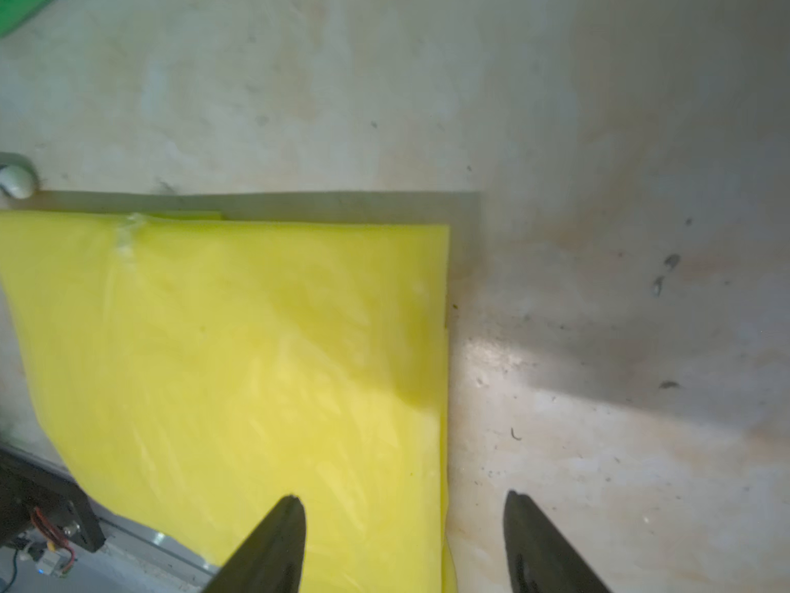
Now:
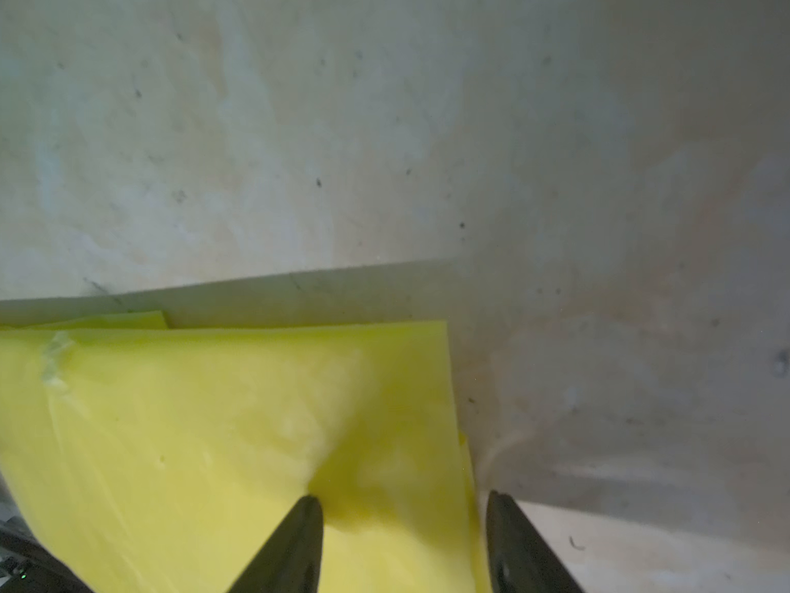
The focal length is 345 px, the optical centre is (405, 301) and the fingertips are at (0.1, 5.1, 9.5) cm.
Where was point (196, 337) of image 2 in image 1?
[257, 226]
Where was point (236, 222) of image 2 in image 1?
[303, 146]
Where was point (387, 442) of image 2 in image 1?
[390, 318]
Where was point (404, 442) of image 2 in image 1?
[403, 319]
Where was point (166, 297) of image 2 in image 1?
[226, 201]
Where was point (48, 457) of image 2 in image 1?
[85, 330]
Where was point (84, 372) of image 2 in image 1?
[152, 245]
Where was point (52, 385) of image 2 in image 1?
[121, 252]
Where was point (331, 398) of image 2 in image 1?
[356, 279]
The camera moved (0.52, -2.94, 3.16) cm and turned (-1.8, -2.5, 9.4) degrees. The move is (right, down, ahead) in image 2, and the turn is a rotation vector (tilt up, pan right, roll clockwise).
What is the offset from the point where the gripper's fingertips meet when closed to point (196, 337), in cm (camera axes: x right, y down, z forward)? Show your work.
Same point in image 1: (257, 226)
Lens distortion: small, but non-square pixels can throw off triangulation
Depth ≈ 9.6 cm
Right of the camera = (x − centre x) × depth / focal length = (196 − 405) × 9.6 / 345 = -5.8 cm
Down from the camera = (y − centre y) × depth / focal length = (337 − 301) × 9.6 / 345 = 1.0 cm
Offset = (right, down, depth) − fingertips = (-5.8, 1.0, 9.6) − (0.1, 5.1, 9.5) = (-5.9, -4.1, 0.1) cm
Would the fingertips close on that exact spot? no
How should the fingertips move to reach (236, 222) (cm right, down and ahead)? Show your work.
Same point in image 1: (303, 146)
Lens distortion: small, but non-square pixels can throw off triangulation
Depth ≈ 9.0 cm
Right of the camera ≈ -4.4 cm
Down from the camera ≈ -1.9 cm
Offset = (right, down, depth) − fingertips = (-4.4, -1.9, 9.0) − (0.1, 5.1, 9.5) = (-4.5, -7.0, -0.5) cm
Would the fingertips close on that exact spot? no
